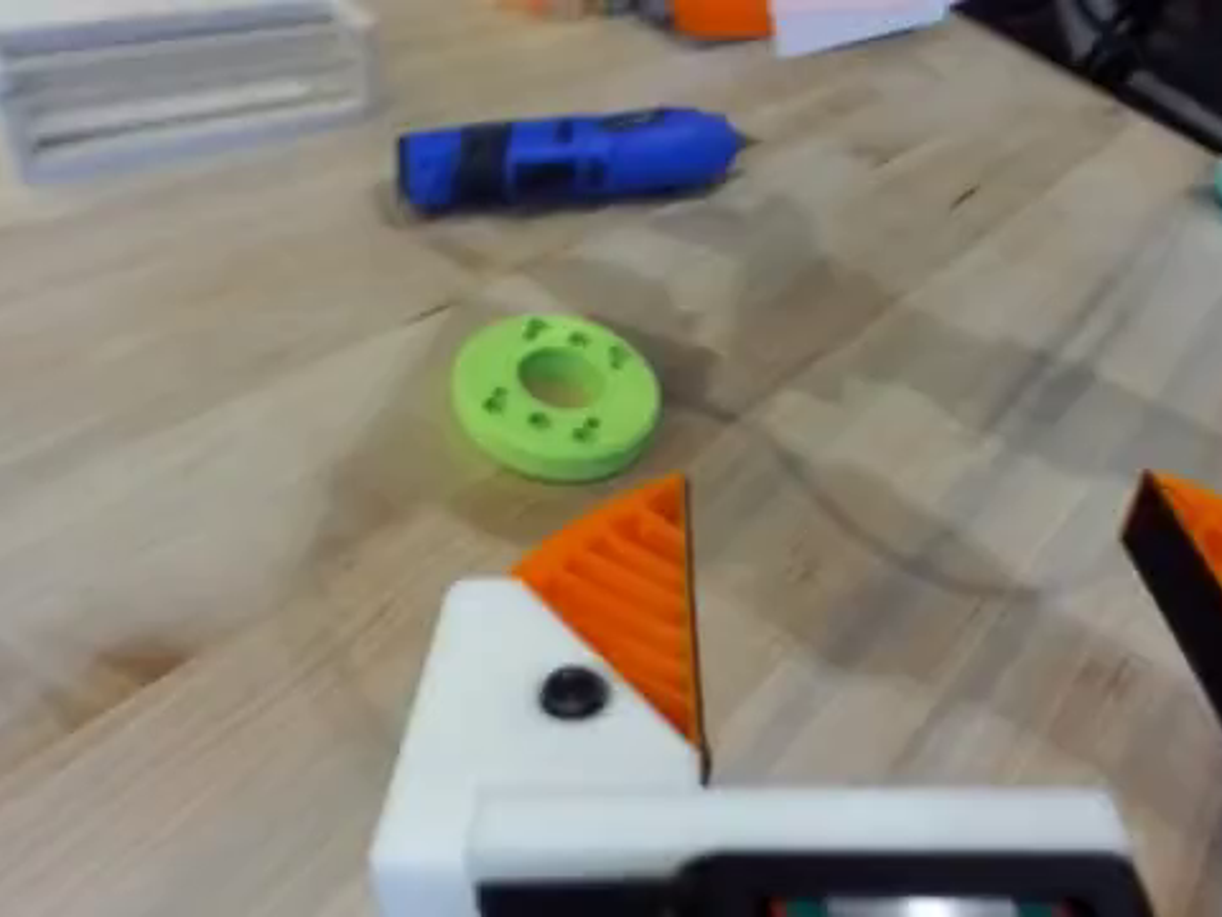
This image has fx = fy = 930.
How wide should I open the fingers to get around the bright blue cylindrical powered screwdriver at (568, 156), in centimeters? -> About 4.5 centimeters.
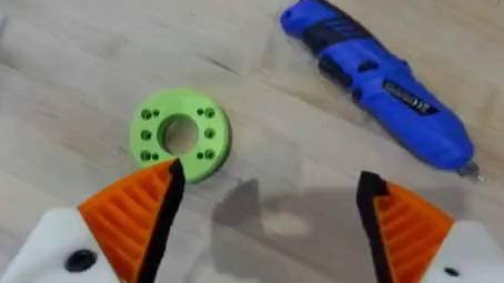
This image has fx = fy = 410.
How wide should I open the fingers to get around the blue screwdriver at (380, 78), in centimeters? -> About 5.2 centimeters.
